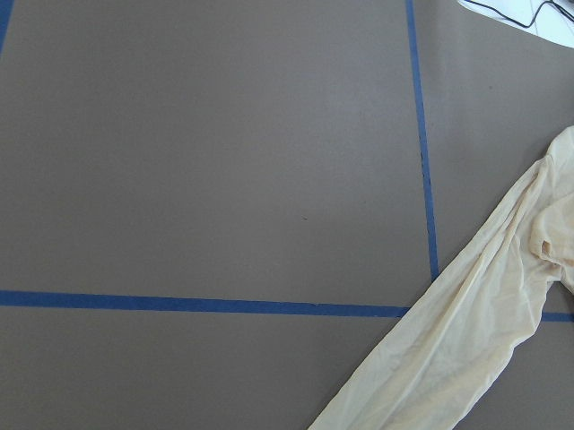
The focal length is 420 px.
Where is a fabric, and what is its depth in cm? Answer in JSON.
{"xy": [421, 380], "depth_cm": 37.7}
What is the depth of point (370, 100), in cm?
44.7
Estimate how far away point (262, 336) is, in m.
0.336
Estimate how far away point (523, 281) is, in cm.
44.7
